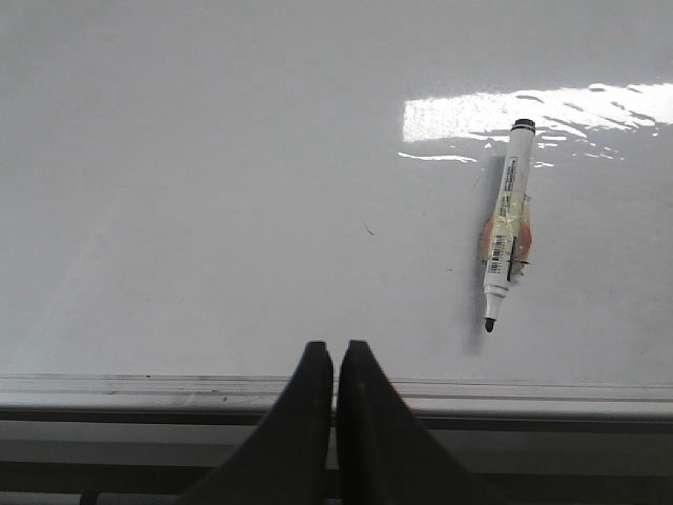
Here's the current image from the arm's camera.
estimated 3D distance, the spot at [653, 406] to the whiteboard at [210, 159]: 31.3 centimeters
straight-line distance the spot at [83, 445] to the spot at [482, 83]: 35.4 centimeters
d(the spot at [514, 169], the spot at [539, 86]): 8.9 centimeters
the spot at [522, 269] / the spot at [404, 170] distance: 10.0 centimeters
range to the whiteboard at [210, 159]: 36.0 centimeters
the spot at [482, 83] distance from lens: 37.8 centimeters
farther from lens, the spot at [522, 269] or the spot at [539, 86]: The spot at [539, 86]
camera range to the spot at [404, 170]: 35.3 centimeters
